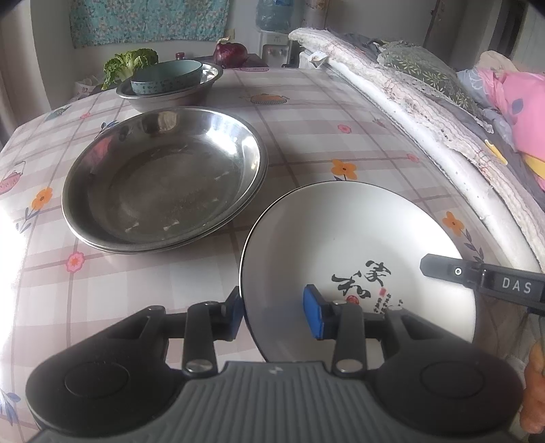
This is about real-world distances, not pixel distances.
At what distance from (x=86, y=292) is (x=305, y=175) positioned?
235 millimetres

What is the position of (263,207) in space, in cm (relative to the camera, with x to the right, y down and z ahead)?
(-1.0, -2.2, 22.7)

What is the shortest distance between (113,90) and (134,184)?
0.354 metres

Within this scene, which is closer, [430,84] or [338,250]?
[338,250]

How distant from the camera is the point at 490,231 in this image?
0.256 m

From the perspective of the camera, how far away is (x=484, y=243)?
23.4 centimetres

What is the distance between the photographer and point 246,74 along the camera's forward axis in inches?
17.42

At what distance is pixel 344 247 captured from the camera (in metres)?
0.194

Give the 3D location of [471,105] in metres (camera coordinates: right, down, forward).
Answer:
(0.479, -0.308, 0.419)

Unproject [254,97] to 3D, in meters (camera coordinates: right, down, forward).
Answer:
(-0.032, -0.216, 0.368)

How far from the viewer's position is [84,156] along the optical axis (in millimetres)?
198

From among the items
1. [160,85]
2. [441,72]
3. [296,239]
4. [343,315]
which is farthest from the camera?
[441,72]

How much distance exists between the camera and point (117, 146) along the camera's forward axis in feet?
0.749

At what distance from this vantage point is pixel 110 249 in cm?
14.5

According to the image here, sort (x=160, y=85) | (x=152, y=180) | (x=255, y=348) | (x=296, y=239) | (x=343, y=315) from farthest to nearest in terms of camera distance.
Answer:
(x=160, y=85) > (x=152, y=180) > (x=296, y=239) > (x=255, y=348) > (x=343, y=315)

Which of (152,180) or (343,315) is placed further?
(152,180)

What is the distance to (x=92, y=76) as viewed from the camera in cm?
126.0

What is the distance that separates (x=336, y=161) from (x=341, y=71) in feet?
1.392

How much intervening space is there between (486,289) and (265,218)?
16.0 centimetres

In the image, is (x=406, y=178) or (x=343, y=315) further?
(x=406, y=178)

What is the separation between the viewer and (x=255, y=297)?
145mm

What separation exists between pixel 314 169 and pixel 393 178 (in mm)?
99

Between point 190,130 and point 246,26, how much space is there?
6.414 feet
